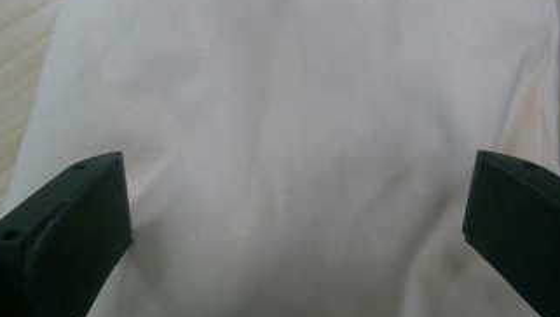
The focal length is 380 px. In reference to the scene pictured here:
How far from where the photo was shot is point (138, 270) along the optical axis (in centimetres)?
12.5

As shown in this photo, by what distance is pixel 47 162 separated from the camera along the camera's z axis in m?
0.133

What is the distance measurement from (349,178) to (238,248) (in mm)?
47

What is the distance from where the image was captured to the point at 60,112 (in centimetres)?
13.9

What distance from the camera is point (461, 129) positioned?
151mm

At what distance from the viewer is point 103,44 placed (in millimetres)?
150

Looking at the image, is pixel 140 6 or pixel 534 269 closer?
pixel 534 269

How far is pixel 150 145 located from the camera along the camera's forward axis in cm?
13.9

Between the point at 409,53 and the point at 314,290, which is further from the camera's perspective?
the point at 409,53

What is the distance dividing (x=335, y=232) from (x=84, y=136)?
0.323ft

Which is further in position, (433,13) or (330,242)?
(433,13)

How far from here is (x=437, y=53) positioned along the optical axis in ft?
0.528

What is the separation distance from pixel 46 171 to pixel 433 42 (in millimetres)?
162

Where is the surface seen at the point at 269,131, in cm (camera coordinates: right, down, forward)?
(-0.4, -1.0, 14.4)

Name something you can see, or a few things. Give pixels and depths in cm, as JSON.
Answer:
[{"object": "cloth", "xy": [299, 108], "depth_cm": 14.8}]

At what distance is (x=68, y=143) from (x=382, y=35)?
0.438ft

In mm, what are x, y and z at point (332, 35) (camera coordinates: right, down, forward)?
(22, -52, 160)

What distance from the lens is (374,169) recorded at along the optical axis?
14.3 centimetres
